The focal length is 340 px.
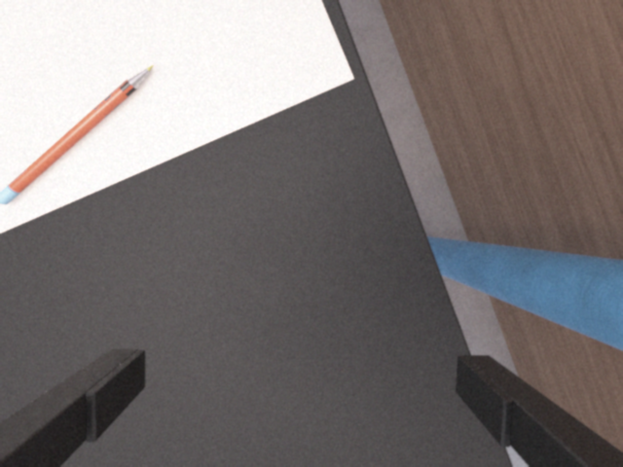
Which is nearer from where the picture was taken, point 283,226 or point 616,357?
point 283,226

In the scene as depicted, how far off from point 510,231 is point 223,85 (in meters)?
0.748

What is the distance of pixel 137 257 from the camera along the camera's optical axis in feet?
0.673

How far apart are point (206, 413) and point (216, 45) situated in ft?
0.725

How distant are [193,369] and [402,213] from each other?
0.158 metres

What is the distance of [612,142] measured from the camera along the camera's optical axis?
441 mm

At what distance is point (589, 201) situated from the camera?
51.3 centimetres

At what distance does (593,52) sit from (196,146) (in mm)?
504

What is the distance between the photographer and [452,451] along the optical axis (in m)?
0.206

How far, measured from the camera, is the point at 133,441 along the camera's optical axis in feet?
0.685

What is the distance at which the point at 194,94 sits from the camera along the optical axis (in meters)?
0.201

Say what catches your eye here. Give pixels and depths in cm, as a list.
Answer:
- pen (72, 137): 19.6 cm

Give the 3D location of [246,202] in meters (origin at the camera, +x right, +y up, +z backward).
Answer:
(-0.039, 0.018, -0.203)

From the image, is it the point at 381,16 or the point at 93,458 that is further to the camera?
the point at 381,16

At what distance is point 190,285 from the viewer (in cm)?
20.5

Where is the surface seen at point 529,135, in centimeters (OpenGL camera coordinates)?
(37.6, 16.9, -58.6)

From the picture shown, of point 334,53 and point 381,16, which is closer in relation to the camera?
point 334,53

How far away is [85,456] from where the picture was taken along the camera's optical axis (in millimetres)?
209
